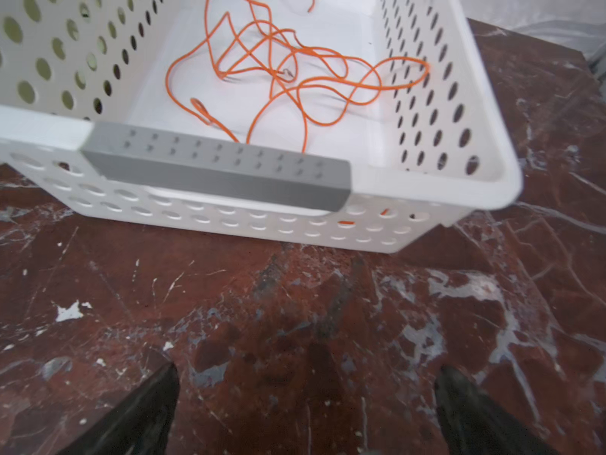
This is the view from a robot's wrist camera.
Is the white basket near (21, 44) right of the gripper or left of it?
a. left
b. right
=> a.
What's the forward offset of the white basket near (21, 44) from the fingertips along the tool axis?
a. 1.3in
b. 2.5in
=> b.
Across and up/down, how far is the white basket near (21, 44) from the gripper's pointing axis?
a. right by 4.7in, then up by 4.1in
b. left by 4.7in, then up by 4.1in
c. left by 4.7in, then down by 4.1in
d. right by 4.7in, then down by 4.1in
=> b.
